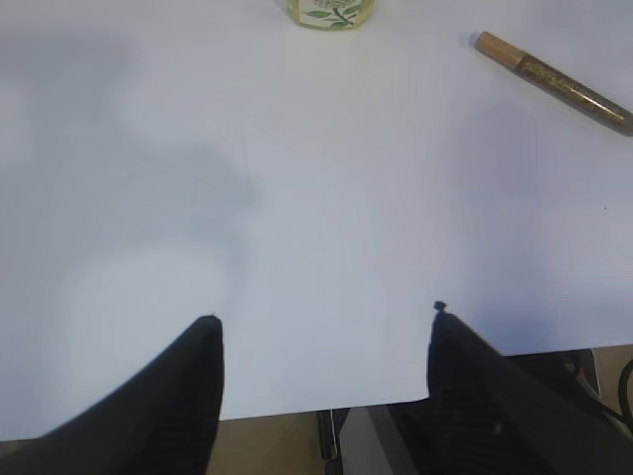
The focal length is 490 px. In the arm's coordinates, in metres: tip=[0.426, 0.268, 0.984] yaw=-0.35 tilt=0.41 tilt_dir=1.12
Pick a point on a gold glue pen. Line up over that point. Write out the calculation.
Gold glue pen: pixel (526, 66)
Going straight down, the gripper lands at: (308, 279)
Offset right in the image ≈ 0.151 m
Offset up in the image ≈ 0.150 m
Image right, in the arm's axes = (cos(yaw), sin(yaw)) = (cos(-0.35), sin(-0.35)) = (0.939, -0.343)
Image up, in the arm's axes = (-sin(yaw), cos(yaw)) = (0.343, 0.939)
Move = offset right * image right + offset up * image up = 0.151 * (0.939, -0.343) + 0.150 * (0.343, 0.939) = (0.193, 0.089) m
Goal = tip + move = (0.426, 0.268) + (0.193, 0.089) = (0.619, 0.357) m
Distance to move = sqrt(0.193^2 + 0.089^2) = 0.213 m
Lined up before the move (within 0.02 m)? 0.213 >= 0.02, so no
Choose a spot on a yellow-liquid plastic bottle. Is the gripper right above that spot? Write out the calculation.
Yellow-liquid plastic bottle: pixel (346, 17)
Going straight down, the gripper lands at: (308, 279)
Offset right in the image ≈ 0.024 m
Offset up in the image ≈ 0.177 m
Image right, in the arm's axes = (cos(yaw), sin(yaw)) = (cos(-0.35), sin(-0.35)) = (0.939, -0.343)
Image up, in the arm's axes = (-sin(yaw), cos(yaw)) = (0.343, 0.939)
Move = offset right * image right + offset up * image up = 0.024 * (0.939, -0.343) + 0.177 * (0.343, 0.939) = (0.083, 0.158) m
Goal = tip + move = (0.426, 0.268) + (0.083, 0.158) = (0.509, 0.426) m
Distance to move = sqrt(0.083^2 + 0.158^2) = 0.178 m
Lined up (within 0.02 m)? 0.178 >= 0.02, so no
